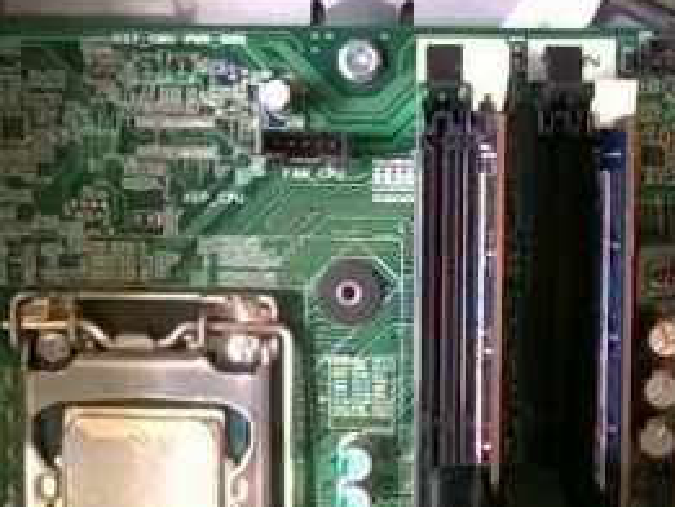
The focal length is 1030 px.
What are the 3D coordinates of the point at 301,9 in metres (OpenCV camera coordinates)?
(-0.007, -0.048, 0.199)

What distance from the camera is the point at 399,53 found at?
189 millimetres

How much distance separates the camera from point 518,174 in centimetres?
16.7

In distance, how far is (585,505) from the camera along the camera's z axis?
170mm

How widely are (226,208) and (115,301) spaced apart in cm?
2.7

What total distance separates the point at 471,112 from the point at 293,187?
0.041m

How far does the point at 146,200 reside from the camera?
0.641ft

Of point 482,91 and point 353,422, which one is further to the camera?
point 353,422

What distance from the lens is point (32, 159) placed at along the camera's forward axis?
0.197 m

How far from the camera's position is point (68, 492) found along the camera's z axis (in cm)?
19.6

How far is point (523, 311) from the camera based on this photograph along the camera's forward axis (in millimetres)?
167

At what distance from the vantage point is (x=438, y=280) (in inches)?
7.04

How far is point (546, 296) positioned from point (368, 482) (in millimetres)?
54

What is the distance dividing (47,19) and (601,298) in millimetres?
116

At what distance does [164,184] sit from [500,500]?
0.087m

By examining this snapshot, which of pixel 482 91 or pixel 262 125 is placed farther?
pixel 262 125

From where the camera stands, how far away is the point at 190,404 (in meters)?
0.194

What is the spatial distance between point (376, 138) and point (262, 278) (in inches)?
1.33

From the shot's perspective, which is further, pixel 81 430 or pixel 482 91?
pixel 81 430

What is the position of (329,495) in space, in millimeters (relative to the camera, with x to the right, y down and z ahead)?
(-1, 46, 197)

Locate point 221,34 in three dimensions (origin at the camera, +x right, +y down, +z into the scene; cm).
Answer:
(-2.1, -4.1, 19.2)
